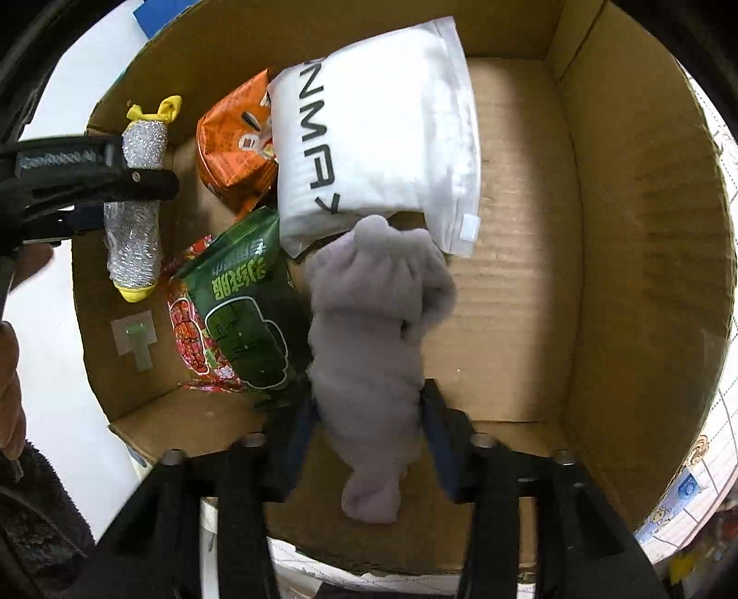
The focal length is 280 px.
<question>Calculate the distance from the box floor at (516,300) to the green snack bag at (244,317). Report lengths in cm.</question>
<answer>~14.5 cm</answer>
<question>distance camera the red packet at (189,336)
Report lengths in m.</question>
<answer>It's 0.172 m away.</answer>
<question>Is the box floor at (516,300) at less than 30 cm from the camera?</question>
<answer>yep</answer>
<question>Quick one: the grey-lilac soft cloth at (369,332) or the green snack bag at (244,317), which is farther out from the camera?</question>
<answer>The green snack bag is further.</answer>
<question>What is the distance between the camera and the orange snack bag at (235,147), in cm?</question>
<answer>It's roughly 12.7 cm from the lens.</answer>
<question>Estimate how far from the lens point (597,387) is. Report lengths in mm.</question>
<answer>Its depth is about 105 mm.</answer>
